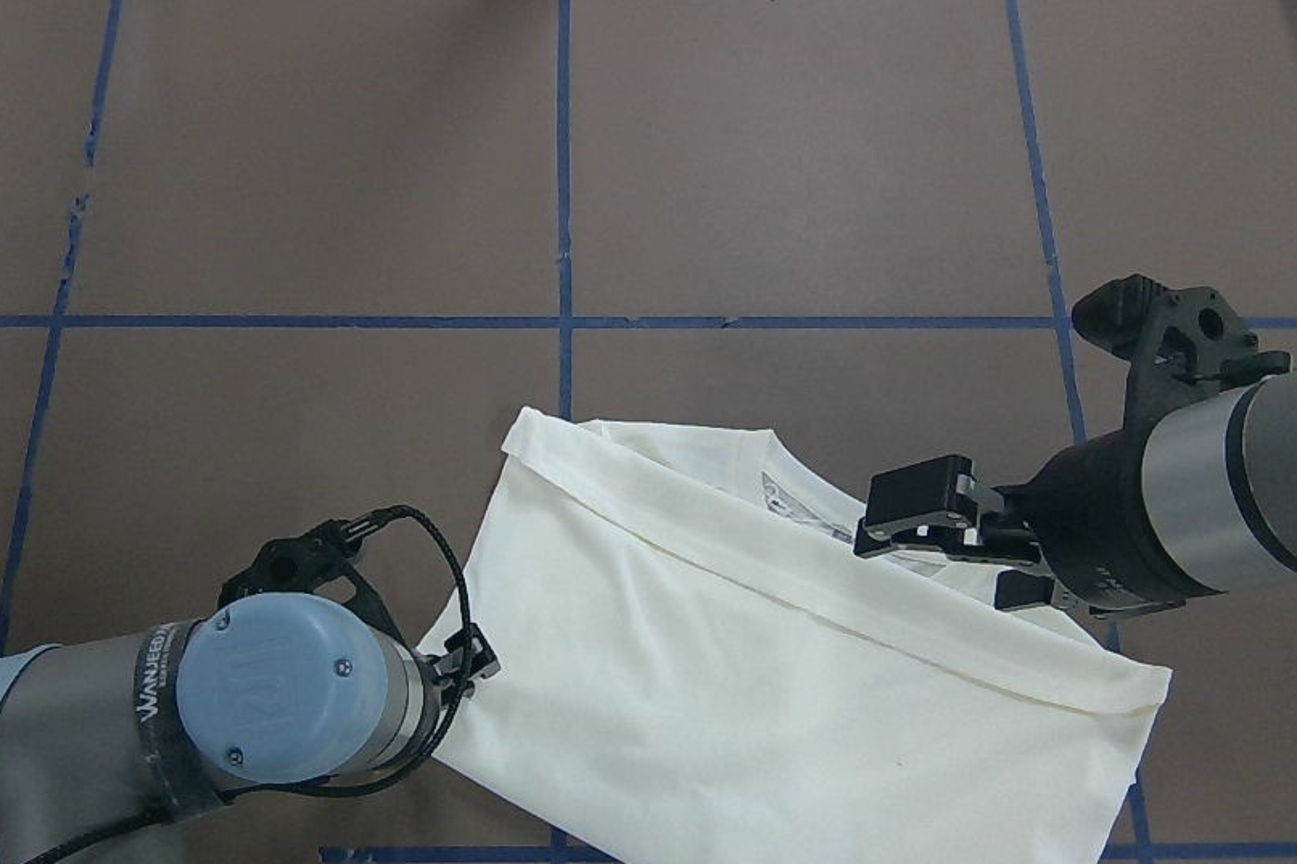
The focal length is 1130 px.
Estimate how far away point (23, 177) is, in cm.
94.0
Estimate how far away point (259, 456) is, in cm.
85.9
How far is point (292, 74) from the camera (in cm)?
98.1
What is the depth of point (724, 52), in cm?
99.1
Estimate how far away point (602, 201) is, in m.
0.939
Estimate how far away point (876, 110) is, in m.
0.977
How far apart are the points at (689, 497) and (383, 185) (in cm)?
37.2
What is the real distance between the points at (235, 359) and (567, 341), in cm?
26.2
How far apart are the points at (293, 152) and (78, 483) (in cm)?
32.7
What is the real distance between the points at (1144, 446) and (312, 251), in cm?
67.8
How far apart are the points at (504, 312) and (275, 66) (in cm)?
31.6
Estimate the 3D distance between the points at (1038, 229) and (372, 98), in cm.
57.6
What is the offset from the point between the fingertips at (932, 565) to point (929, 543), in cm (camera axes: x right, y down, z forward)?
-2.1, -1.7, -6.4
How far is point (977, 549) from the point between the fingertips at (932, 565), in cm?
8.3
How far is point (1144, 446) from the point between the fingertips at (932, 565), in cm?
18.0
